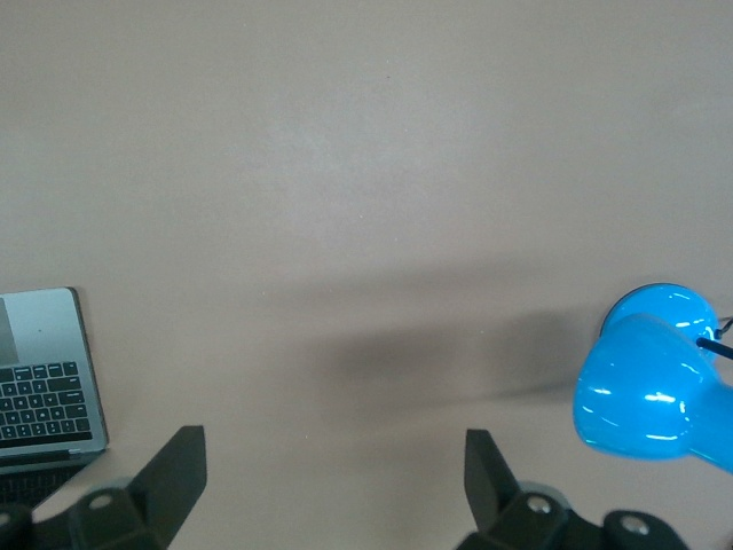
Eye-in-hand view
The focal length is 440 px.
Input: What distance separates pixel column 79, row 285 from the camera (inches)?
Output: 20.9
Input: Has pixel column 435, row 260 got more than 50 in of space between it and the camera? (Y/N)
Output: N
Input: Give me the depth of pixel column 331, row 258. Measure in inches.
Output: 20.6
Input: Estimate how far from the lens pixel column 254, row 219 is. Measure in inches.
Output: 20.4
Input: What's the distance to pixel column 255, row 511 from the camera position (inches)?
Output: 22.7
